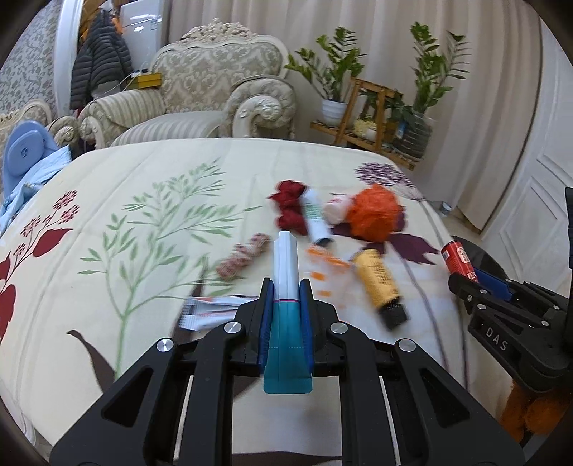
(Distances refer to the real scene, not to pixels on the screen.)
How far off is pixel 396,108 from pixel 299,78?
About 89.1 centimetres.
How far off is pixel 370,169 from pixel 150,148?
About 42.3 centimetres.
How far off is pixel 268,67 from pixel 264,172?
About 140.0 centimetres.
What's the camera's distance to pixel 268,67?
It's roughly 122.3 centimetres from the lens.
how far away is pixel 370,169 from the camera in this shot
35.7 centimetres or so.
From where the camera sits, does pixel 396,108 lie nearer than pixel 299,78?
yes
